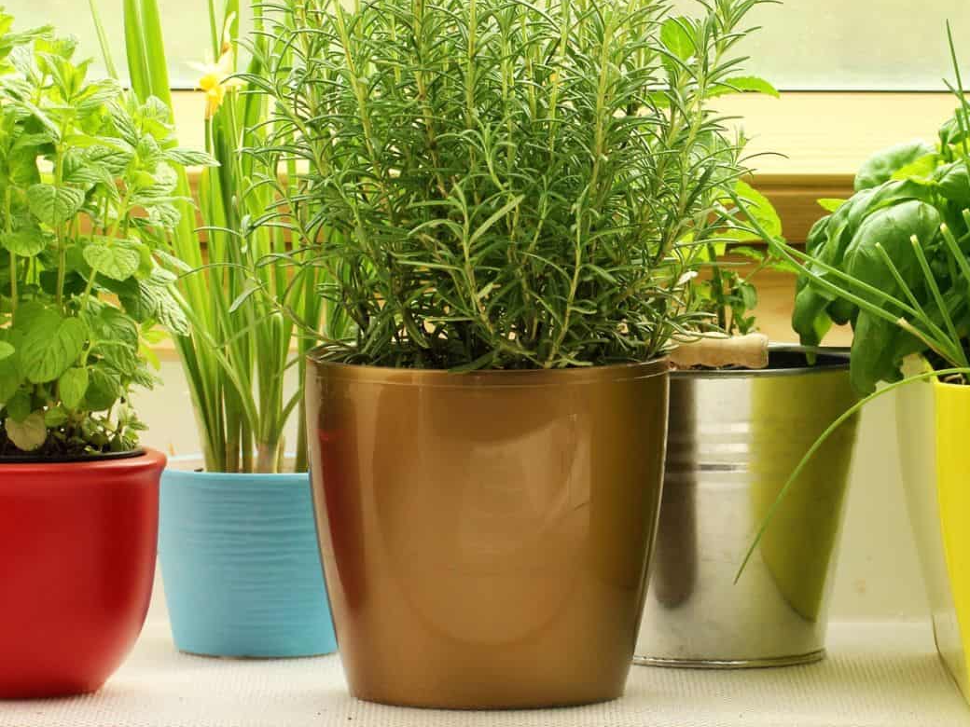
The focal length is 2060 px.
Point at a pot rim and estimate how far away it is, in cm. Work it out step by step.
Position in the image: (488, 377)
Edge pixels: (310, 367), (666, 374)
Size in pixels = √((666 − 310)² + (374 − 367)²) = 356 px
Physical size ≈ 14.4 cm
Depth = focal length × physical size / size in pixels = 2060 × 14.4 / 356 = 83.3 cm
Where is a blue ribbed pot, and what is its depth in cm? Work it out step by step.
Position in the image: (242, 565)
Edge pixels: (195, 471), (289, 654)
Size in pixels = √((289 − 195)² + (654 − 471)²) = 206 px
Physical size ≈ 9.8 cm
Depth = focal length × physical size / size in pixels = 2060 × 9.8 / 206 = 98.0 cm
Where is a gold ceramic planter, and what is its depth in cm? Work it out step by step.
Position in the image: (485, 529)
Edge pixels: (357, 693), (629, 364)
Size in pixels = √((629 − 357)² + (693 − 364)²) = 427 px
Physical size ≈ 17.3 cm
Depth = focal length × physical size / size in pixels = 2060 × 17.3 / 427 = 83.5 cm
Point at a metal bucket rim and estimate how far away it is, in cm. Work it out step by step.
Position in the image: (770, 371)
Edge pixels: (670, 376), (849, 356)
Size in pixels = √((849 − 670)² + (376 − 356)²) = 180 px
Physical size ≈ 8.8 cm
Depth = focal length × physical size / size in pixels = 2060 × 8.8 / 180 = 100.7 cm
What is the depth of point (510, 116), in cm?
83.0
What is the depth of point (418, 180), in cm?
85.5
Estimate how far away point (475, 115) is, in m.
0.827
